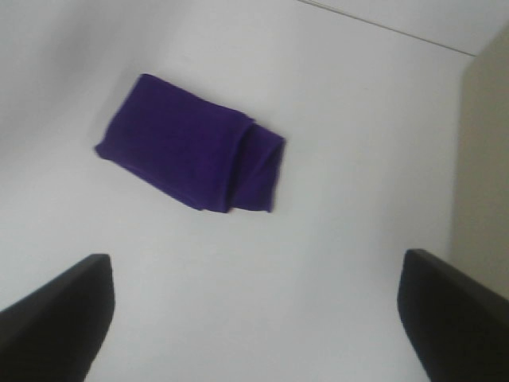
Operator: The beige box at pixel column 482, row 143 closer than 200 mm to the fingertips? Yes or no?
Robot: No.
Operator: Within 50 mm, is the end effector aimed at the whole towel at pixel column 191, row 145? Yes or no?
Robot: No.
